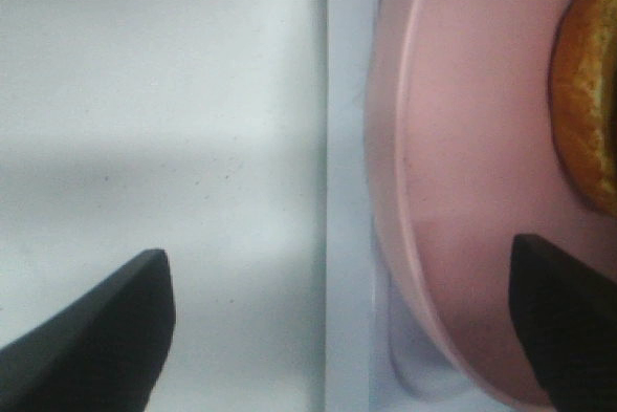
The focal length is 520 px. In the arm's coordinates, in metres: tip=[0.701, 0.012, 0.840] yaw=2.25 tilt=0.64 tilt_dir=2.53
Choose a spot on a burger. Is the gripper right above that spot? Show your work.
Burger: pixel (609, 70)
Where the gripper would land: (204, 196)
Gap right in the picture ≈ 0.109 m
Gap up in the picture ≈ 0.044 m
Picture right, in the arm's axes = (cos(yaw), sin(yaw)) = (cos(2.25), sin(2.25)) = (-0.628, 0.778)
Picture up, in the arm's axes = (-sin(yaw), cos(yaw)) = (-0.778, -0.628)
Move = gap right · picture right + gap up · picture up = 0.109 · (-0.628, 0.778) + 0.044 · (-0.778, -0.628) = (-0.103, 0.057) m
Goal = tip + move = (0.701, 0.012) + (-0.103, 0.057) = (0.598, 0.069) m
Length of the move = √((-0.103)² + 0.057²) = 0.118 m
Lined up (within 0.02 m)? 0.118 ≥ 0.02, so no
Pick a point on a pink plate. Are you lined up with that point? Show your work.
Pink plate: pixel (466, 175)
Where the gripper would land: (204, 196)
Gap right in the picture ≈ 0.075 m
Gap up in the picture ≈ 0.007 m
Picture right, in the arm's axes = (cos(yaw), sin(yaw)) = (cos(2.25), sin(2.25)) = (-0.628, 0.778)
Picture up, in the arm's axes = (-sin(yaw), cos(yaw)) = (-0.778, -0.628)
Move = gap right · picture right + gap up · picture up = 0.075 · (-0.628, 0.778) + 0.007 · (-0.778, -0.628) = (-0.053, 0.054) m
Goal = tip + move = (0.701, 0.012) + (-0.053, 0.054) = (0.648, 0.066) m
Length of the move = √((-0.053)² + 0.054²) = 0.076 m
Lined up (within 0.02 m)? 0.076 ≥ 0.02, so no
